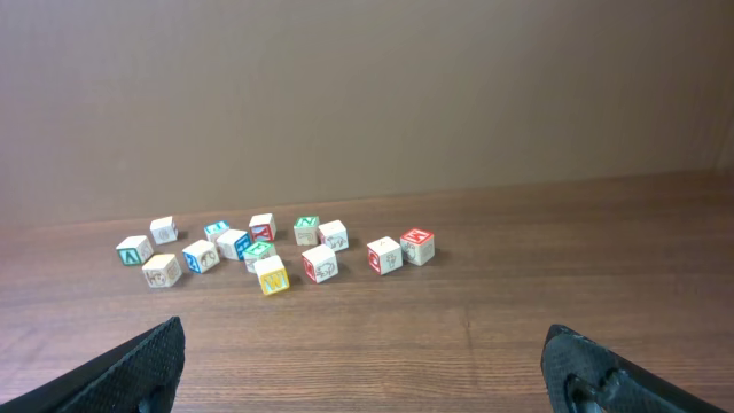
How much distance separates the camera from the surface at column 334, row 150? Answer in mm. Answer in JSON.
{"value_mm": 610}
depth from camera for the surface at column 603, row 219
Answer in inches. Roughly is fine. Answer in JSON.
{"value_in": 19}
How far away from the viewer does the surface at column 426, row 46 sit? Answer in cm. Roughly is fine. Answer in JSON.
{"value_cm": 53}
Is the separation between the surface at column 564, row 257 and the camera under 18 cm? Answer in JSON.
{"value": false}
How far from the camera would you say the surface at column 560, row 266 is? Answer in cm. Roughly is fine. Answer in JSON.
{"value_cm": 41}
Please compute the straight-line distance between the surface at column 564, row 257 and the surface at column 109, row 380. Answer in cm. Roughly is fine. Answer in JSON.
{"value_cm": 45}
